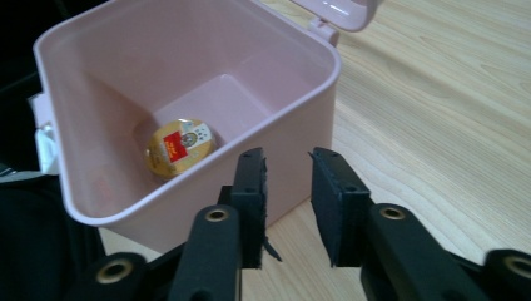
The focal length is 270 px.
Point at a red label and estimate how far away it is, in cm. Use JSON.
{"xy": [175, 149], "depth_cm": 26.7}
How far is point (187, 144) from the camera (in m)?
0.268
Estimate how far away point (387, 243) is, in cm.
6.1
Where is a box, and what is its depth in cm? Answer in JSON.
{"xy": [148, 63], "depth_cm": 29.2}
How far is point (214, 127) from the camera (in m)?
0.302
